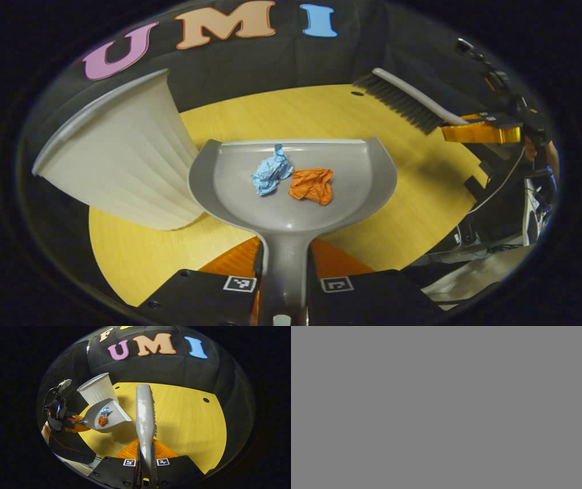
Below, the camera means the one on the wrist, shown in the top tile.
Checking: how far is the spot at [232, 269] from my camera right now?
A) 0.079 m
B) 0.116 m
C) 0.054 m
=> A) 0.079 m
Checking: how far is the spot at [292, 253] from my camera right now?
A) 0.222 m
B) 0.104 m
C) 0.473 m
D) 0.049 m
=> B) 0.104 m
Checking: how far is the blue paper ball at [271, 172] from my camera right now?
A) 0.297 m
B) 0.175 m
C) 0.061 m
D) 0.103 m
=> B) 0.175 m
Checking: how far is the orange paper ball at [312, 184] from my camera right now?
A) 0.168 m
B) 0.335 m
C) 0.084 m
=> A) 0.168 m
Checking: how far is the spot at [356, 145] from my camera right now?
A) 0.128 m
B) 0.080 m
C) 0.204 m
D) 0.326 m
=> C) 0.204 m
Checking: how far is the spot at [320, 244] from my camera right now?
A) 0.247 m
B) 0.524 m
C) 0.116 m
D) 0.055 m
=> C) 0.116 m
